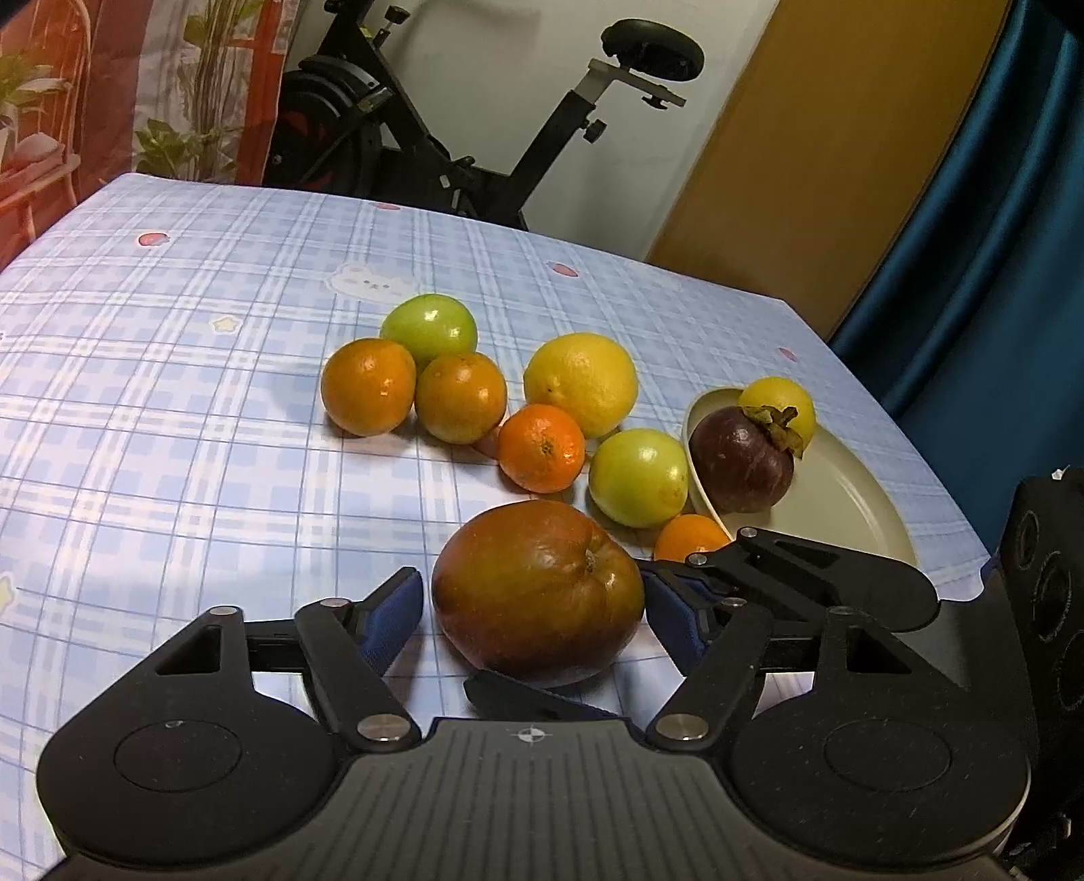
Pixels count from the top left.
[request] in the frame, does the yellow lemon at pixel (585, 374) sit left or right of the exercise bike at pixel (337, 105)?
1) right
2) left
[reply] 1
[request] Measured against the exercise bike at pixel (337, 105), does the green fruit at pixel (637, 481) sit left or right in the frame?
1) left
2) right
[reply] 2
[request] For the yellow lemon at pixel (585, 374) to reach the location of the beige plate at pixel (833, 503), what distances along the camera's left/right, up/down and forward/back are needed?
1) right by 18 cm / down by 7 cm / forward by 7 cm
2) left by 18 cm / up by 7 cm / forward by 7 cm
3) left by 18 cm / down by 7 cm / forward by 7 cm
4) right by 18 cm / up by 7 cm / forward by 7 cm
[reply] 1
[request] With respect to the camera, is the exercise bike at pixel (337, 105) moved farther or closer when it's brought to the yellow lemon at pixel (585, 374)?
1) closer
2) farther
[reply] 1
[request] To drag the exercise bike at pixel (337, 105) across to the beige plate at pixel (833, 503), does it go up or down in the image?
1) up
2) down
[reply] 2
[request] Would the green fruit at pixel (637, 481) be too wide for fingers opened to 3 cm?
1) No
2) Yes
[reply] 2
